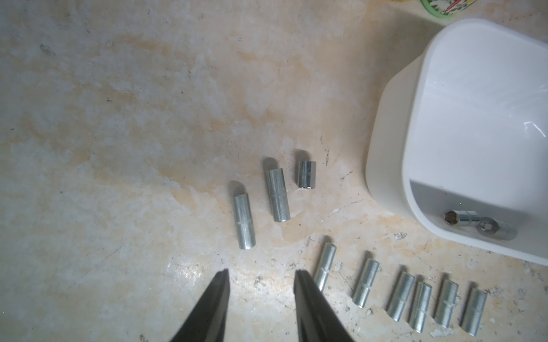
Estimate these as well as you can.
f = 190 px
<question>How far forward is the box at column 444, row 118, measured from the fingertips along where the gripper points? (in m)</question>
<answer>The box at column 444, row 118: 0.156 m.</answer>
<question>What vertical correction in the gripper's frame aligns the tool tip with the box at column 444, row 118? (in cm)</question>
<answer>Move 4.0 cm up.</answer>
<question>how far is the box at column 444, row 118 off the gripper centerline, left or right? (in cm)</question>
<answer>20.1 cm right or so.</answer>
